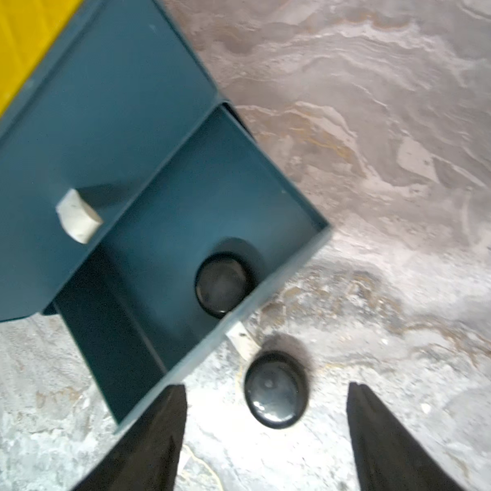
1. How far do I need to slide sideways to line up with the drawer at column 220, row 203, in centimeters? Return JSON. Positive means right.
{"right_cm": -4.3}
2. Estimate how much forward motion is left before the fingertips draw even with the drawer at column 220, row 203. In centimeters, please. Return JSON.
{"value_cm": 16.1}
